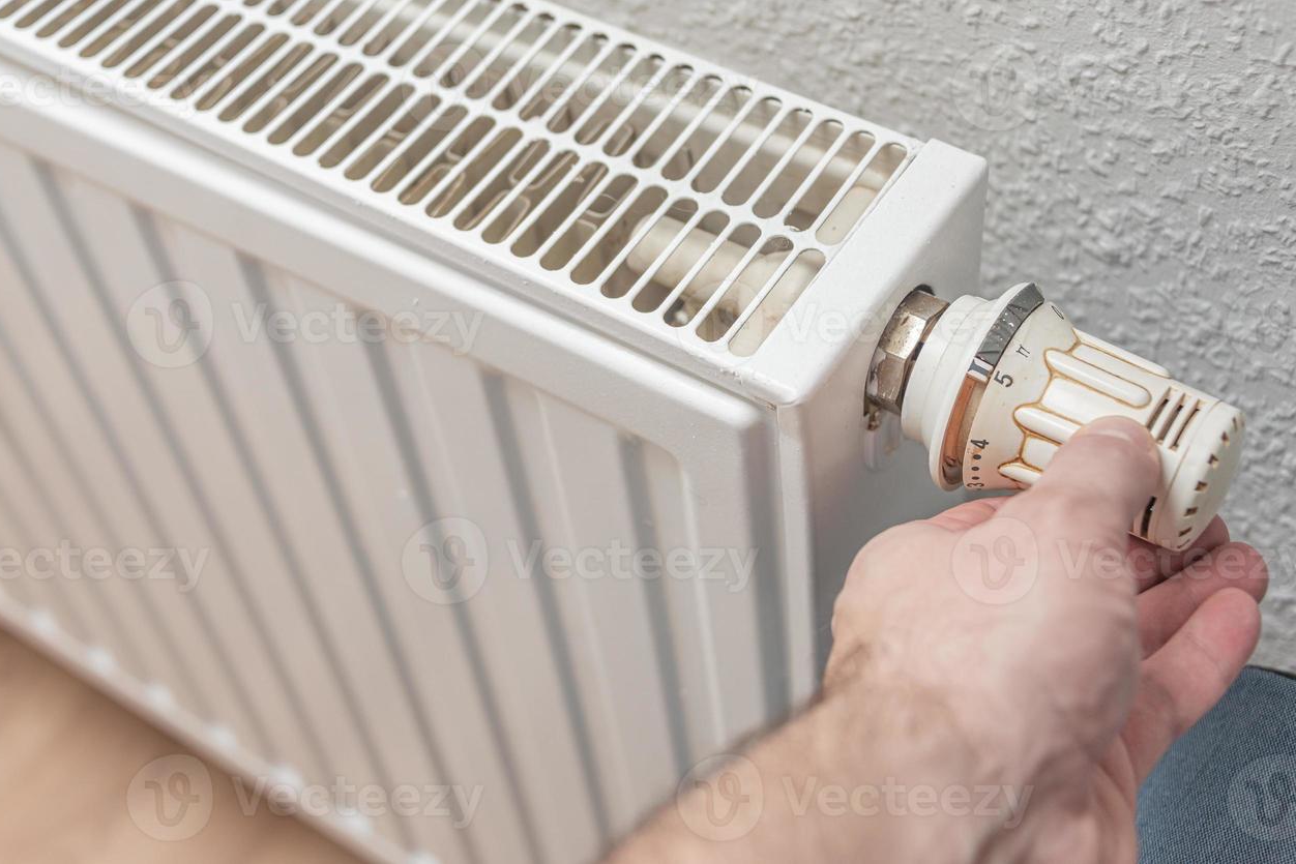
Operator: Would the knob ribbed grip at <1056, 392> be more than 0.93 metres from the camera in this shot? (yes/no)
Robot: no
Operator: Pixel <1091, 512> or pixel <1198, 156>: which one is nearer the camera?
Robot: pixel <1091, 512>
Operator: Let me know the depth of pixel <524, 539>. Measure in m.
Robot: approximately 0.671 metres
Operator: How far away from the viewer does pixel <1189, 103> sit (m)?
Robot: approximately 0.595 metres
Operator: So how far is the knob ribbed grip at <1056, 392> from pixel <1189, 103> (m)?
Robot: approximately 0.098 metres
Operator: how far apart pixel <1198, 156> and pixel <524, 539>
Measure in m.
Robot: approximately 0.216 metres
